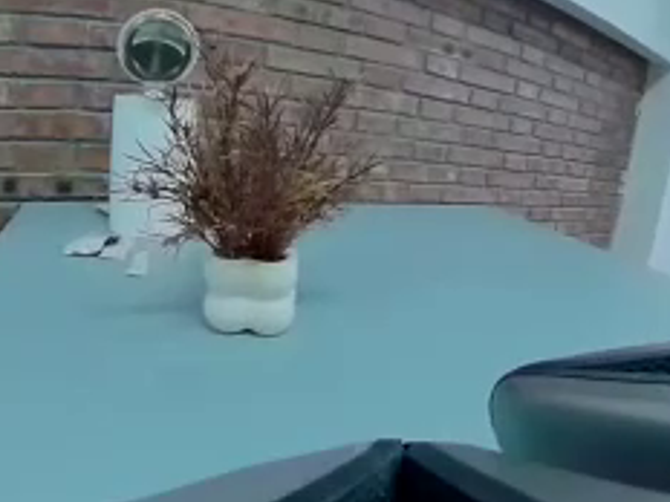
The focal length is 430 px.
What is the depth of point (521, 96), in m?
1.298
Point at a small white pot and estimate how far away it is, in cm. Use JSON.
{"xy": [246, 295], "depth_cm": 39.4}
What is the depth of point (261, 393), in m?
0.330
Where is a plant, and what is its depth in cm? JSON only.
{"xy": [258, 168], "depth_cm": 34.8}
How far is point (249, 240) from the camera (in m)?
0.381
